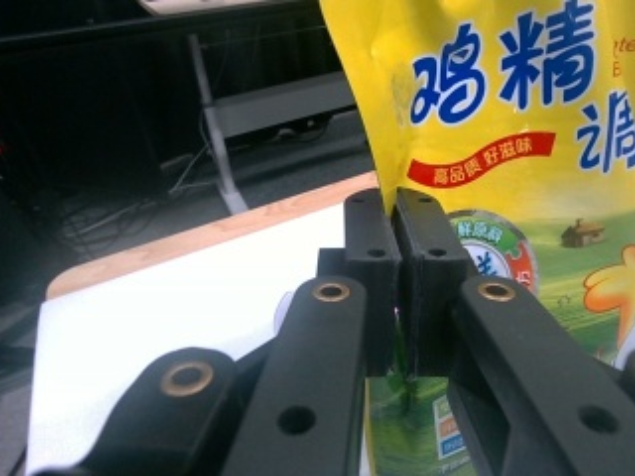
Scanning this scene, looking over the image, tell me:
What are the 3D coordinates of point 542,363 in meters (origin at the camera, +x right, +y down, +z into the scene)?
(0.030, 0.017, 0.055)

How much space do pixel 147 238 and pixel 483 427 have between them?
1.656 meters

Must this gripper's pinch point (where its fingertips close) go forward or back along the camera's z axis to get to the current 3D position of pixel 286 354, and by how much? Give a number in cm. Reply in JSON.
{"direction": "back", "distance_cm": 4.5}

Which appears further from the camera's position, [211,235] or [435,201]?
[211,235]

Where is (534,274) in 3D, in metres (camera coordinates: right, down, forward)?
(0.060, 0.010, 0.113)

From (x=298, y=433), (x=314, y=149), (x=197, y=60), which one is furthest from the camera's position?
(x=314, y=149)

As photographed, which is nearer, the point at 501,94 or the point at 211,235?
the point at 501,94

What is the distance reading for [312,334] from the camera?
0.065 meters

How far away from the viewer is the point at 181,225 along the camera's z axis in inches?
65.05

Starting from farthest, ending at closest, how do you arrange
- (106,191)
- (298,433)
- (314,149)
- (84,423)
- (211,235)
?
(314,149)
(106,191)
(211,235)
(84,423)
(298,433)

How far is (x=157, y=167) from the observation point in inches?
62.21

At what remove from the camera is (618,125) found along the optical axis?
0.326ft

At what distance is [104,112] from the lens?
1.494 m

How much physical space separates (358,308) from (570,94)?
0.261ft

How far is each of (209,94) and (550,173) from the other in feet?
5.116

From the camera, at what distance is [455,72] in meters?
0.099

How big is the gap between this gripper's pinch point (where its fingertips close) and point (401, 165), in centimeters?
1.5

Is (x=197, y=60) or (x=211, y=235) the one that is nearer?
(x=211, y=235)

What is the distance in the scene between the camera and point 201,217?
66.61 inches

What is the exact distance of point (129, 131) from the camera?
151.7 centimetres

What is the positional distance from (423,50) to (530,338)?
7.0 centimetres

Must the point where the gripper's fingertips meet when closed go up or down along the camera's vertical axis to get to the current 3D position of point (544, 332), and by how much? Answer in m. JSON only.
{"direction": "down", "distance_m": 0.019}

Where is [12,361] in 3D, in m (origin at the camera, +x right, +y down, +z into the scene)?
(-0.762, 0.313, 1.157)

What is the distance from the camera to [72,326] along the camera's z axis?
1.024ft

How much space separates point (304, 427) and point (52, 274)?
150.4 cm

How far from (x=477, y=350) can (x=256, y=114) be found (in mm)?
1751

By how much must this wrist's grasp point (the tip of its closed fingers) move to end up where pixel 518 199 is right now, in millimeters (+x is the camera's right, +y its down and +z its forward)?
(37, -6, 1)
